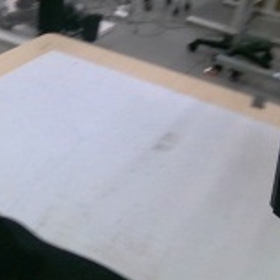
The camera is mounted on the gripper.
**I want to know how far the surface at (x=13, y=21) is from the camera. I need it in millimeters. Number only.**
2270

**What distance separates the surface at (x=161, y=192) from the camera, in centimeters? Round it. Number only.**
45

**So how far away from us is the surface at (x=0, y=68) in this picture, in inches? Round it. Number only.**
26

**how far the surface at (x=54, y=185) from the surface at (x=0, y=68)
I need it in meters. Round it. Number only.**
0.32

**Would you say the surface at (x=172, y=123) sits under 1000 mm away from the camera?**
yes

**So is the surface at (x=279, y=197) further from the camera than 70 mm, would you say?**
yes

